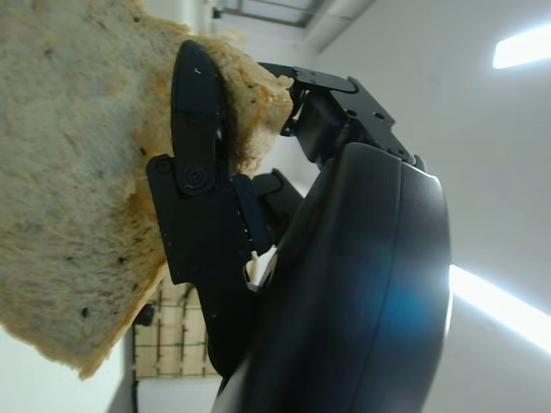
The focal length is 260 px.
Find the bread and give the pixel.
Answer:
(77, 198)

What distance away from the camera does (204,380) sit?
12.172 feet
